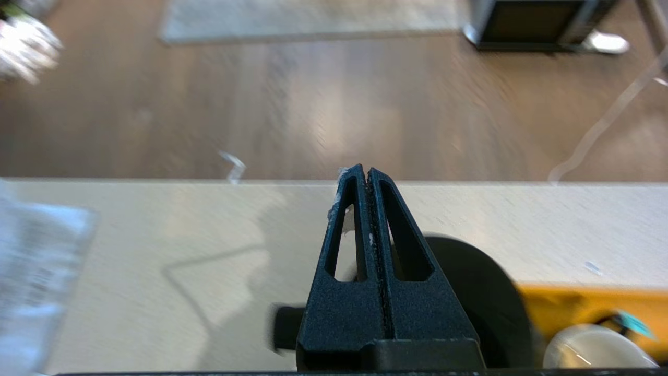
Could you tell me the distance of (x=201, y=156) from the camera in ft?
4.493

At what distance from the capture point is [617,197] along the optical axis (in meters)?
0.426

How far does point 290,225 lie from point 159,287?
0.600 ft

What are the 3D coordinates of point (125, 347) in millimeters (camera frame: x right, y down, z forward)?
(-253, 185, 397)

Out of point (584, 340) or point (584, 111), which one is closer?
point (584, 340)

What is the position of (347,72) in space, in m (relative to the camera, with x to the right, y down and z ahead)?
(0.050, -0.524, 1.449)

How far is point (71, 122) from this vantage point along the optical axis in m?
1.427

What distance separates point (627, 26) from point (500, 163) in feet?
3.150

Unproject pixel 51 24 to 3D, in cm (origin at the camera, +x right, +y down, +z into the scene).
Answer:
(-146.6, -87.4, 169.6)

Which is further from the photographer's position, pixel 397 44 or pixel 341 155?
pixel 397 44

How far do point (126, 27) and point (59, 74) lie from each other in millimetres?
376

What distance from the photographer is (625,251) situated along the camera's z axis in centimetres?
40.1

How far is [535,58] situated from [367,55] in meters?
0.716

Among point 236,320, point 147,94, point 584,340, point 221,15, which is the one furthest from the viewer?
point 221,15

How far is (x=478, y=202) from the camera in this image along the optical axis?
0.443m

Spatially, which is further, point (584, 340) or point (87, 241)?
point (87, 241)

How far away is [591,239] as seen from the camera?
0.409 metres

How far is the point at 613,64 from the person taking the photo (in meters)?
1.406

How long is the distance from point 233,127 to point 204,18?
0.644 m

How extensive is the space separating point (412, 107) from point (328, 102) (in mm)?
346

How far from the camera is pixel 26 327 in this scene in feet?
1.335

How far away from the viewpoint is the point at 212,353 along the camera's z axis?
1.280 ft

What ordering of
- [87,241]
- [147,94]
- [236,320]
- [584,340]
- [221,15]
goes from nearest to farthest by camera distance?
1. [584,340]
2. [236,320]
3. [87,241]
4. [147,94]
5. [221,15]
